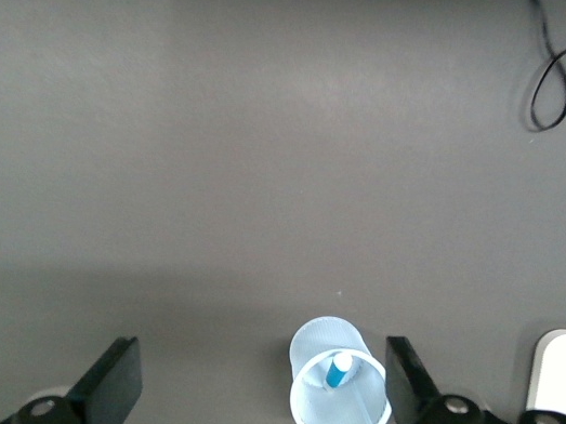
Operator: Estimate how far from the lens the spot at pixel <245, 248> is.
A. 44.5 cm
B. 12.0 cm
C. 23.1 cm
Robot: A
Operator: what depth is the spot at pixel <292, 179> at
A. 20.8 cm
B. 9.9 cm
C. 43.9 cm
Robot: C
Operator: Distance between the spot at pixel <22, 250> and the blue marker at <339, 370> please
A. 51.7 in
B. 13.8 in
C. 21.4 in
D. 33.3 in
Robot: B
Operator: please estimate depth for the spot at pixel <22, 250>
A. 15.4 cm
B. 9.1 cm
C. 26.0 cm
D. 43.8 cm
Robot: D
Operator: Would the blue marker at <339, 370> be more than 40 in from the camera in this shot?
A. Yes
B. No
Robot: B
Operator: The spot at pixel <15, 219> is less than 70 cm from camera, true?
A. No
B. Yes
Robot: B
